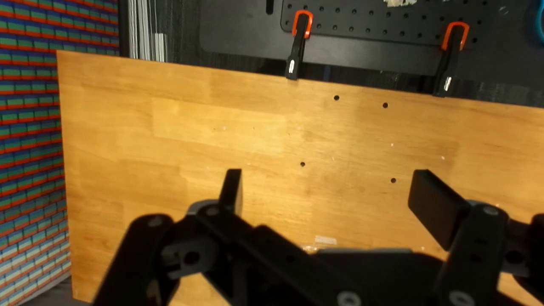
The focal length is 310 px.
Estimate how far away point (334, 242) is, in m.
0.591
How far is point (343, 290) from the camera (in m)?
0.070
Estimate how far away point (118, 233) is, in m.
0.712
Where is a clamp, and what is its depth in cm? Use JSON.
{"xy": [457, 28], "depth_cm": 44.7}
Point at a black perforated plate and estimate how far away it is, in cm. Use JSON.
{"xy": [412, 24], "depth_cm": 46.8}
